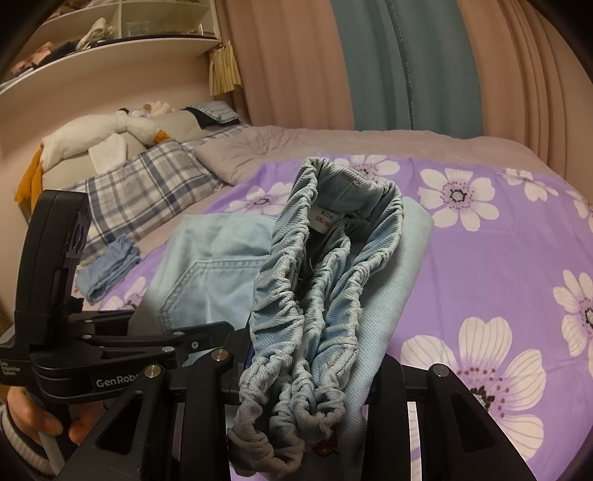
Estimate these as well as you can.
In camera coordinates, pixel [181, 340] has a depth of 4.6 inches.
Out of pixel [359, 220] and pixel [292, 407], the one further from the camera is pixel [359, 220].
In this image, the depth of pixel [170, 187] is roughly 29.5 inches.
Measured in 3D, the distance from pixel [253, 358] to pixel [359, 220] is 3.0 inches.
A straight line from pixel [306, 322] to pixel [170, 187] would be 34.0 inches long.
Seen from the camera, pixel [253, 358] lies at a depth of 3.0 inches.
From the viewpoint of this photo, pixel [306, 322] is 3.2 inches away.
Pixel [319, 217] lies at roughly 4.1 inches from the camera.
